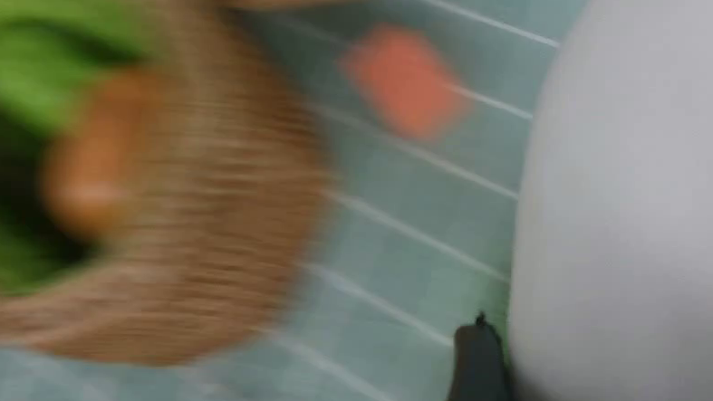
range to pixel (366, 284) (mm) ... 402
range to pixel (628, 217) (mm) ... 85
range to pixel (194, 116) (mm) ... 319
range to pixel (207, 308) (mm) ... 361
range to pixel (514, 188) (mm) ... 388
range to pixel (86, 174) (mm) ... 339
